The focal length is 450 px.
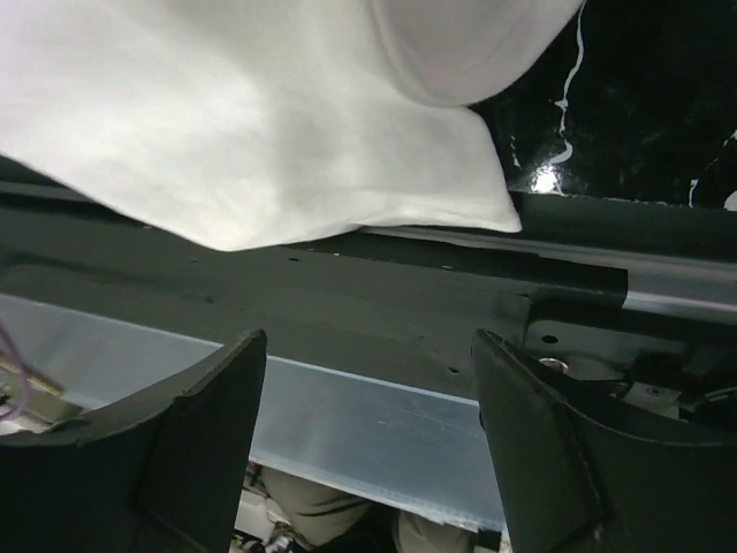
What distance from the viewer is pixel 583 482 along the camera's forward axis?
0.239 ft

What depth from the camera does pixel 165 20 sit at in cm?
13.5

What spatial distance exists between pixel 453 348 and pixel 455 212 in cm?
9.6

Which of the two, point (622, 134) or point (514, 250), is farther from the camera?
point (514, 250)

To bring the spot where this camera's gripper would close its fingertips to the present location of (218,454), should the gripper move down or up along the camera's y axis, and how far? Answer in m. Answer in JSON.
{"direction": "down", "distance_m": 0.021}

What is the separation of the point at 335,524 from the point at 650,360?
94.9 centimetres

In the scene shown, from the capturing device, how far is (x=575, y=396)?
8.9 centimetres

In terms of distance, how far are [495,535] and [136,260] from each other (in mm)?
545

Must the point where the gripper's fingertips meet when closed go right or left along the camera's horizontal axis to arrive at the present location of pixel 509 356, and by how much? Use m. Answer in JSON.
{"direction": "right", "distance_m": 0.037}

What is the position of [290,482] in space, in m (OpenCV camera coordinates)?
(-0.168, 0.409, 0.915)

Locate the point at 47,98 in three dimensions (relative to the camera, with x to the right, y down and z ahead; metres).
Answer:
(-0.131, -0.073, 0.179)

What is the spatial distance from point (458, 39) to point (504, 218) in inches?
2.56

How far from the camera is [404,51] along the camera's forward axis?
0.120m

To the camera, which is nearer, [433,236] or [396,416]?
[433,236]

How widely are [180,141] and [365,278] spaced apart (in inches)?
3.78

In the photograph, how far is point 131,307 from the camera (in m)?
0.337

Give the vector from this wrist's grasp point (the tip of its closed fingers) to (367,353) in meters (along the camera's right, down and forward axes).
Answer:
(-0.001, 0.024, 0.123)

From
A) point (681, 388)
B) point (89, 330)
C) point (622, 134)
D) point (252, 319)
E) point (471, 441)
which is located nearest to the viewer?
point (622, 134)

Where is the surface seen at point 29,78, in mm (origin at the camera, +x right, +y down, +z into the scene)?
(-133, -78, 173)

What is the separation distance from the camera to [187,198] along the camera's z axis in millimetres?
193

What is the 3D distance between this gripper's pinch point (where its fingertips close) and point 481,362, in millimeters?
37

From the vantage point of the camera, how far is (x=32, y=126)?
19.5cm

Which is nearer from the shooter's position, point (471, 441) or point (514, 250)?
point (514, 250)

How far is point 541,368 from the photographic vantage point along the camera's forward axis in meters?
0.108

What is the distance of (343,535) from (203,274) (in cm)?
95.8

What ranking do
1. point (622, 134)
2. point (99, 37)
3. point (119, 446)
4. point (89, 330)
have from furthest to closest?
point (89, 330)
point (99, 37)
point (622, 134)
point (119, 446)

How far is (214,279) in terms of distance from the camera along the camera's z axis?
0.849 ft
